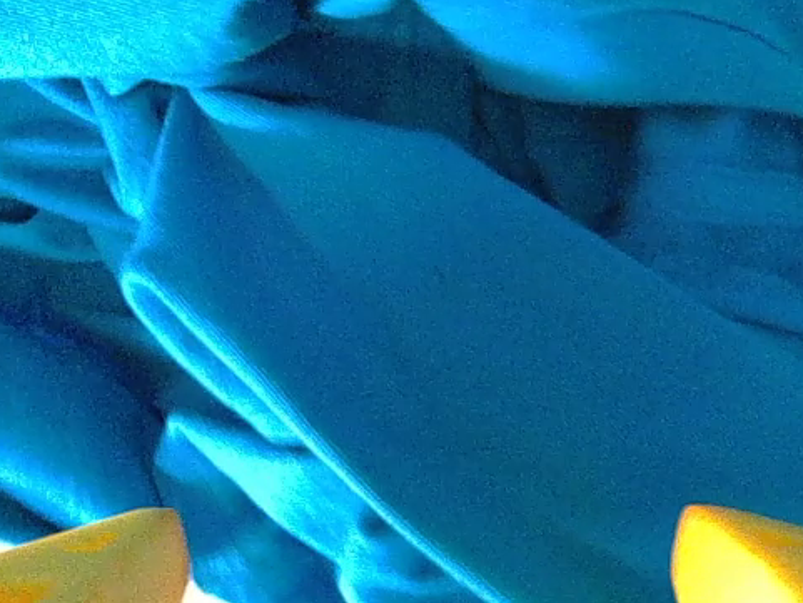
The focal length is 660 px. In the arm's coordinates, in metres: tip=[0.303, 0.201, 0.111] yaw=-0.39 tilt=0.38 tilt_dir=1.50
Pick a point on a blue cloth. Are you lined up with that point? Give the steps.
Blue cloth: at (426, 241)
Going straight down, the gripper lands at: (434, 521)
Offset right in the picture ~ -0.004 m
Offset up in the picture ~ 0.043 m
Picture right, in the arm's axes = (cos(yaw), sin(yaw)) = (cos(-0.39), sin(-0.39)) = (0.925, -0.380)
Picture up, in the arm's axes = (-sin(yaw), cos(yaw)) = (0.380, 0.925)
Move = offset right * picture right + offset up * picture up = -0.004 * (0.925, -0.380) + 0.043 * (0.380, 0.925) = (0.013, 0.041) m
Target = tip + move = (0.303, 0.201) + (0.013, 0.041) = (0.316, 0.242) m
Distance to move = sqrt(0.013**2 + 0.041**2) = 0.043 m
Lined up (within 0.02 m)? 0.043 >= 0.02, so no
